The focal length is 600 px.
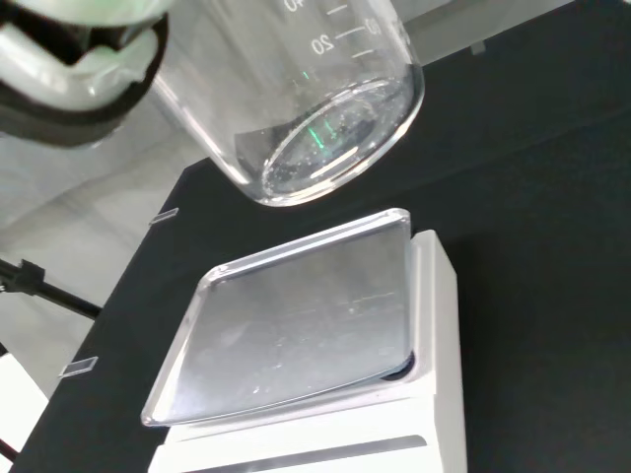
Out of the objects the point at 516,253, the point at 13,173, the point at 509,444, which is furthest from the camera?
the point at 13,173

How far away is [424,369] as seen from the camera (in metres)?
0.34

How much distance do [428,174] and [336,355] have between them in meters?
0.31

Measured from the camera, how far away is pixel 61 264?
1428 millimetres

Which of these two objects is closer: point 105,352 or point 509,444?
point 509,444

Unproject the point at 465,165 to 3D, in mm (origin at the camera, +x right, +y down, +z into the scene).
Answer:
(147, -72, 601)

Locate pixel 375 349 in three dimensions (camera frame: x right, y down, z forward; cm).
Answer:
(3.4, 6.6, 35.6)

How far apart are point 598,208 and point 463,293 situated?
12.2 cm

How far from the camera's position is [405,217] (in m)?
0.44

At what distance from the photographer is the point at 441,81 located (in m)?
0.79

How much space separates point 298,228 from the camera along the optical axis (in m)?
0.66

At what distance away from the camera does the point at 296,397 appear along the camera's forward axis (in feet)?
1.16

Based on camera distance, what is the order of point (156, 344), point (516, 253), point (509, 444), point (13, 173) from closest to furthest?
point (509, 444) < point (516, 253) < point (156, 344) < point (13, 173)

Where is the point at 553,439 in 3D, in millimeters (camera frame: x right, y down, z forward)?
(130, 112, 337)

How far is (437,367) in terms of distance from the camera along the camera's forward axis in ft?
1.14

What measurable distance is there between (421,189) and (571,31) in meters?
0.31

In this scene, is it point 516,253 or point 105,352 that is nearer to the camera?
point 516,253

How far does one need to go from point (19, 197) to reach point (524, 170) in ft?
3.73

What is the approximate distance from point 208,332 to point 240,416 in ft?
0.31

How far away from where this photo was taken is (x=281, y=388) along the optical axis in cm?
36.6

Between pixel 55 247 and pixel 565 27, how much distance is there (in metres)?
1.16

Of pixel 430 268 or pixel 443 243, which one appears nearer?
pixel 430 268

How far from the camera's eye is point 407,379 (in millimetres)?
342
